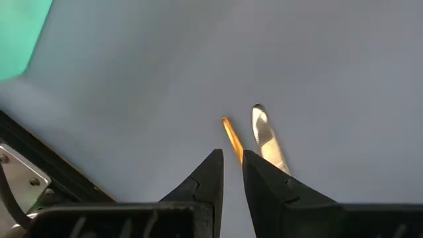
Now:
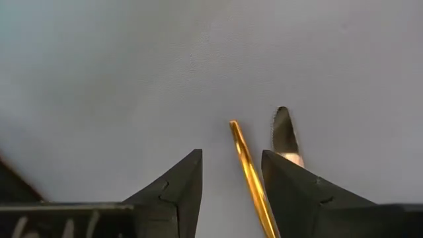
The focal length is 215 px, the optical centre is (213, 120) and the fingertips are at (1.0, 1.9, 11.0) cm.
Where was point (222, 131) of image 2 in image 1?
[217, 127]
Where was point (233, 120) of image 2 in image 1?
[224, 117]
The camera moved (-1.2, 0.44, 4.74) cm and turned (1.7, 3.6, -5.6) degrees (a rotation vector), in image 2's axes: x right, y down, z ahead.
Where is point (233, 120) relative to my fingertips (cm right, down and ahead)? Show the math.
In image 1: (224, 117)
Lens distortion: small
Without the rotation = (224, 117) rotated by (-1.7, -3.6, 5.6) degrees = (210, 124)
Disparity in x = 210 - 233 = -23 px
Pixels from centre = 210 - 213 = -3 px
Depth = (focal length * move right - pixels from centre * move ahead) / disparity = (215 * (-1.2) - (-3) * 4.74) / (-23) = (-258 - (-14.22)) / (-23) = -243.78 / (-23) = 10.6 cm
Right of the camera = (x - centre x) * depth / focal length = (233 - 213) * 10.6 / 215 = 1.0 cm
Down from the camera = (y - centre y) * depth / focal length = (120 - 120) * 10.6 / 215 = 0.0 cm
Offset = (right, down, depth) - fingertips = (1.0, 0.0, 10.6) - (1.0, 1.9, 11.0) = (0.0, -1.9, -0.4) cm
Between the fingers? no
